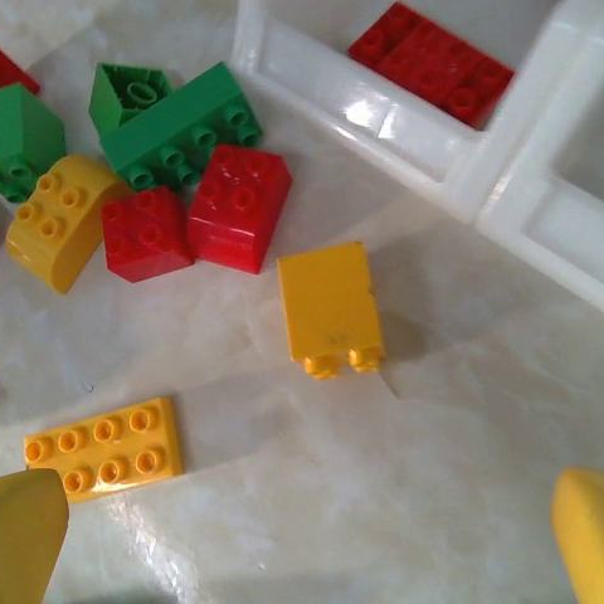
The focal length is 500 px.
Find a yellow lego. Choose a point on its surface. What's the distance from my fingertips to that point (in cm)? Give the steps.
Where the fingertips would meet: at (310, 494), depth: about 9.3 cm
Yellow lego: at (330, 308), depth: about 17.2 cm
Ahead = object depth - fingertip depth = 17.2 - 9.3 = 7.9 cm
Right of the fingertips: about 0.7 cm
Down from the fingertips: about -3.5 cm
Distance = sqrt(ahead^2 + right^2 + down^2) = sqrt(7.9^2 + 0.7^2 + (-3.5)^2) = 8.7 cm
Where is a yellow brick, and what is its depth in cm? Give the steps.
Location: (121, 449)
Opposite edges: (94, 418), (115, 491)
Apparent span = sqrt((115 - 94)^2 + (491 - 418)^2) = 76 px
Real span: about 3.0 cm
Depth = focal length * real span / apparent span = 500 * 3.0 / 76 = 19.7 cm
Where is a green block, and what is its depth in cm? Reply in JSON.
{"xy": [11, 132], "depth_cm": 22.1}
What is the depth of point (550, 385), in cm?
18.1
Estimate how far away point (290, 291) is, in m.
0.176
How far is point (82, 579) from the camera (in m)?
0.197
